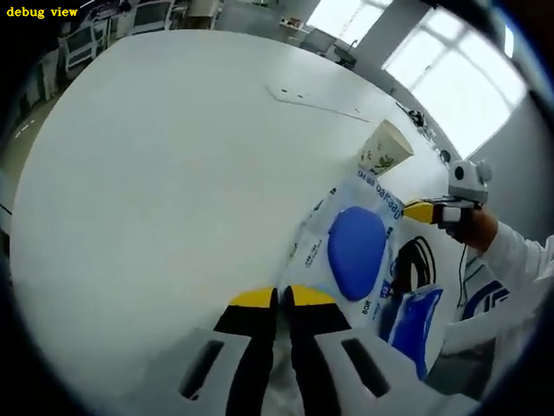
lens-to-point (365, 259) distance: 6 inches
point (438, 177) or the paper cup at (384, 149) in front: the paper cup at (384, 149)
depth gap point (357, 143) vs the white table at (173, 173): 7 inches
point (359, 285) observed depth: 6 inches
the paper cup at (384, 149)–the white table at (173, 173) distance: 10 inches
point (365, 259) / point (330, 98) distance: 15 inches
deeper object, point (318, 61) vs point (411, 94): point (411, 94)
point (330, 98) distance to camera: 15 inches
